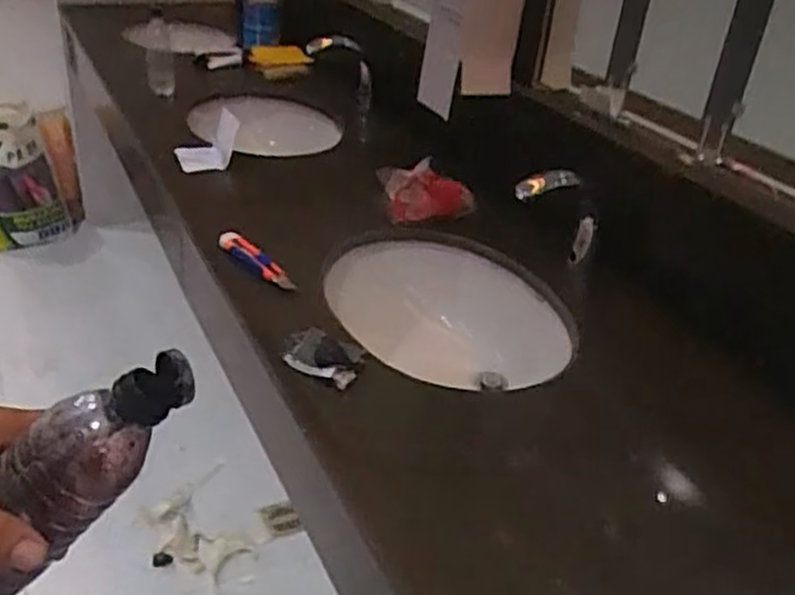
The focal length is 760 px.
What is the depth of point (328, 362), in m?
0.95
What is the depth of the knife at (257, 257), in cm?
114.2
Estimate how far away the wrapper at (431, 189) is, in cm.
128.5
